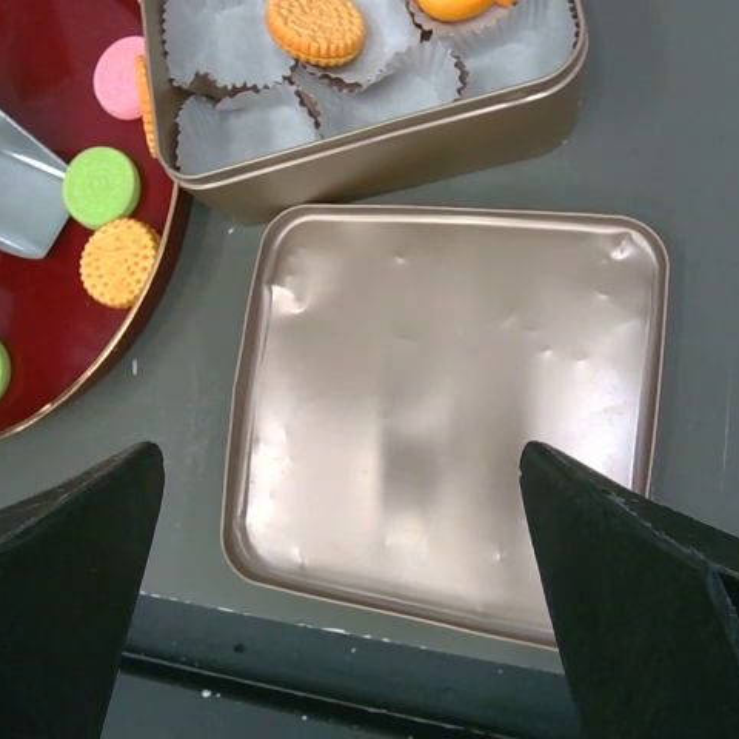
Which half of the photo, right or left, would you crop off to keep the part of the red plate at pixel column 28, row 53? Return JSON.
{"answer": "right"}
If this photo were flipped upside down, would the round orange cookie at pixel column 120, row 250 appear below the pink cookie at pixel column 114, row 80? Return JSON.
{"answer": "no"}
